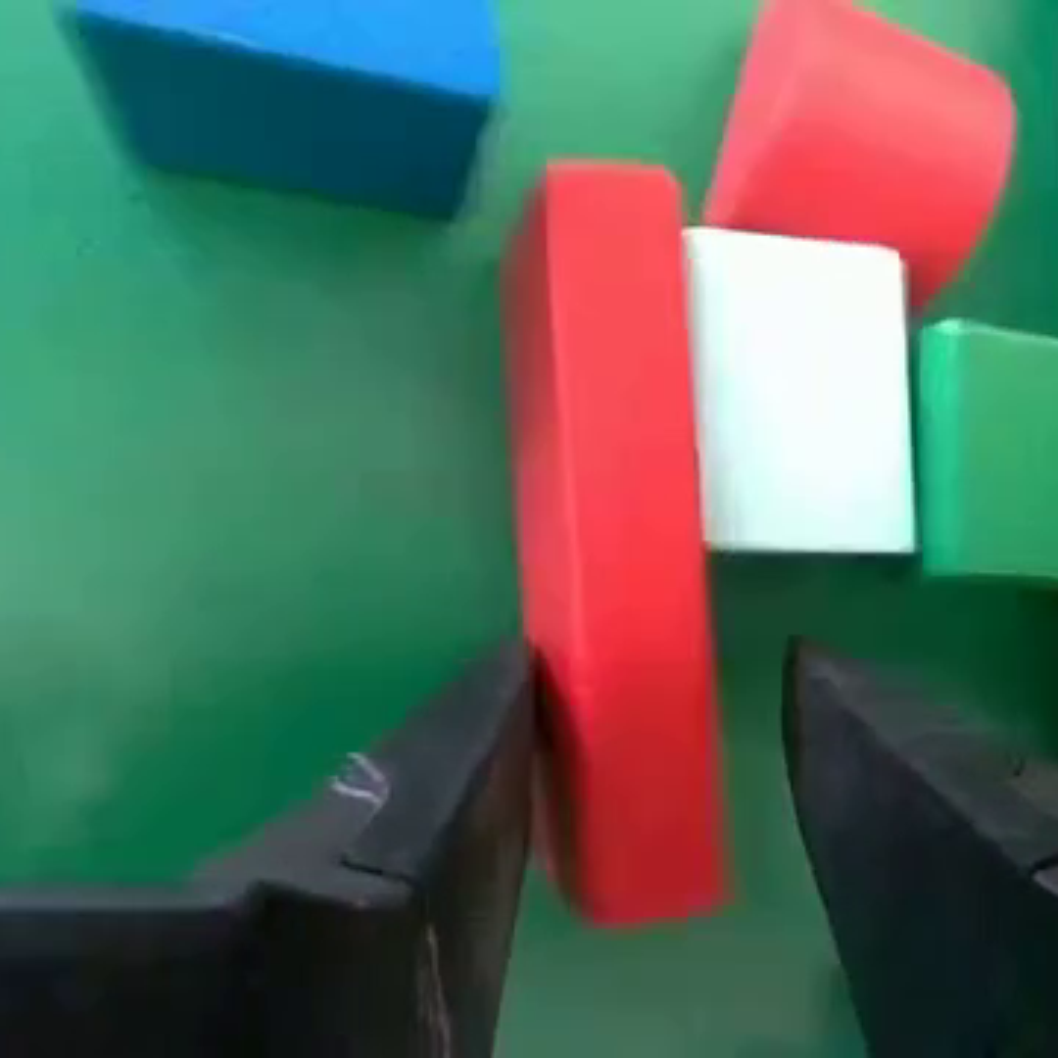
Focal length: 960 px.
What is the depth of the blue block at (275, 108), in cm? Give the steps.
Physical size: about 4.0 cm
Opposite edges: (110, 108), (492, 108)
Apparent size = 492 - 110 = 382 px
Distance = focal length * physical size / apparent size = 960 * 4.0 / 382 = 10.1 cm
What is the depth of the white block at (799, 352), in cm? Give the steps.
Physical size: about 3.7 cm
Opposite edges: (793, 239), (812, 553)
Apparent size = sqrt((812 - 793)^2 + (553 - 239)^2) = 315 px
Distance = focal length * physical size / apparent size = 960 * 3.7 / 315 = 11.3 cm
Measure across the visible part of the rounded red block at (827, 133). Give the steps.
Physical size: about 3.7 cm
Opposite edges: (737, 93), (991, 208)
Apparent size = sqrt((991 - 737)^2 + (208 - 93)^2) = 279 px
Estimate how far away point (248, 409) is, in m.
0.115
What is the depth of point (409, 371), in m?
0.121
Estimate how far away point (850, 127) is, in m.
0.114
